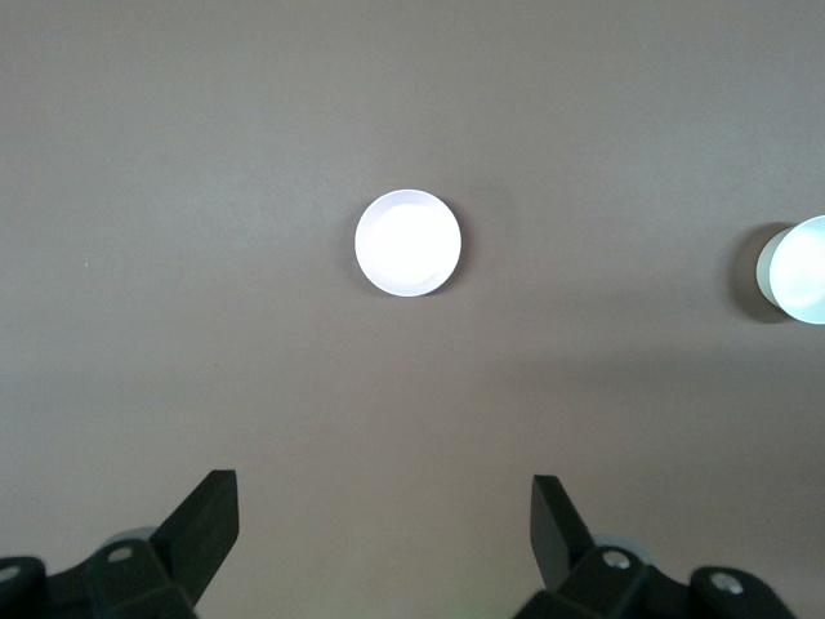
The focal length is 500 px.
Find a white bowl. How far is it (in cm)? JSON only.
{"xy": [795, 268], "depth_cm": 54.7}
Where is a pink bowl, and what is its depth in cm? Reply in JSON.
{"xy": [406, 244], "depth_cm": 59.7}
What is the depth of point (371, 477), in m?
0.648
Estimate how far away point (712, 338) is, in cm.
59.7
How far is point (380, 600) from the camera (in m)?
0.671
